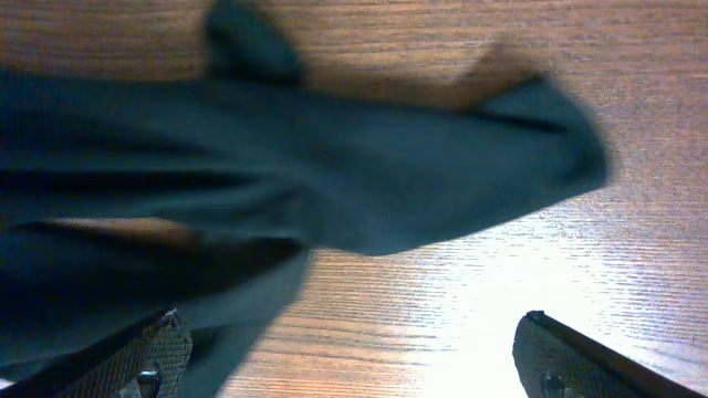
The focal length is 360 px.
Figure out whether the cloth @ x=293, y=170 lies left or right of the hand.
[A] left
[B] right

A

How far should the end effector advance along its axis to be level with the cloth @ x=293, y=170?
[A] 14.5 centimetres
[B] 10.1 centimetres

B

